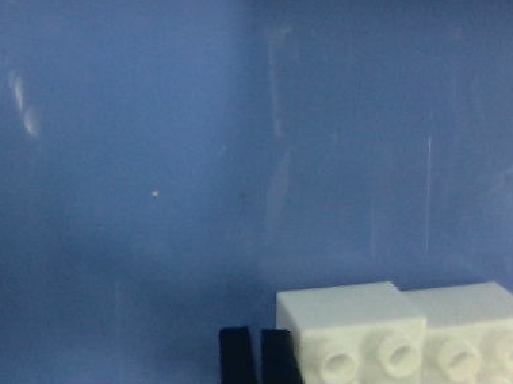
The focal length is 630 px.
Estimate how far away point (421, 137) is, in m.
0.16
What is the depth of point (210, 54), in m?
0.14
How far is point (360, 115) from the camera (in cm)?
15.5
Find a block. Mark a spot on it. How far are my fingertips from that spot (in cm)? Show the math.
Where the fingertips would meet: at (255, 369), depth ≈ 16.0 cm
Block: at (358, 334), depth ≈ 14.6 cm
Forward = object depth − fingertip depth = 14.6 − 16.0 = -1.4 cm
Right of the fingertips ≈ 2.3 cm
Down from the fingertips ≈ -1.3 cm
Distance = √(forward² + right² + down²) = √((-1.4)² + 2.3² + (-1.3)²) = 3.0 cm
